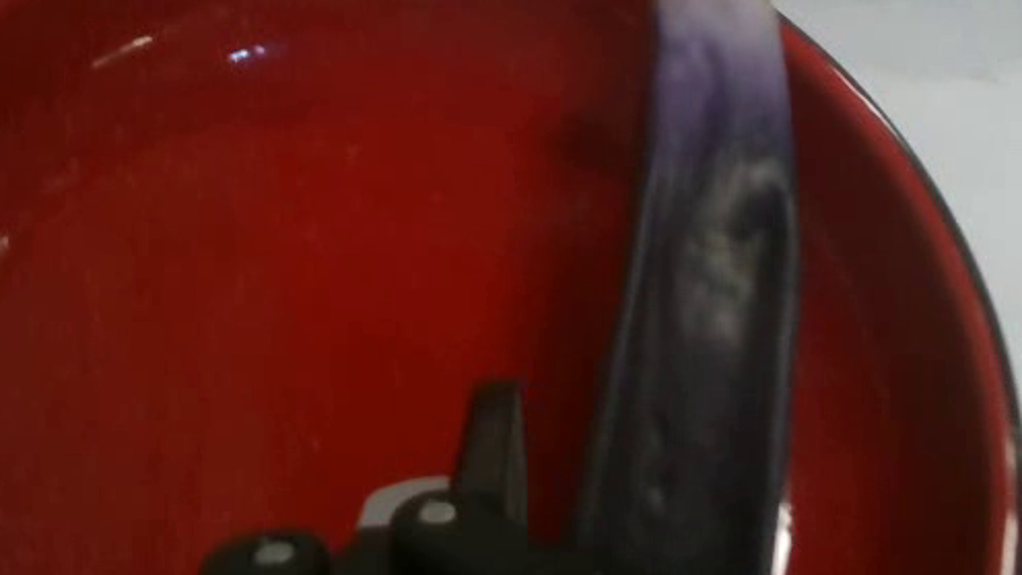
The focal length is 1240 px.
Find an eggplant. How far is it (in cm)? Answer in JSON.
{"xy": [680, 497], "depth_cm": 21.1}
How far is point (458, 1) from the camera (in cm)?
30.1
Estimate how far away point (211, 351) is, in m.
0.262
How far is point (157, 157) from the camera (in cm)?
28.2
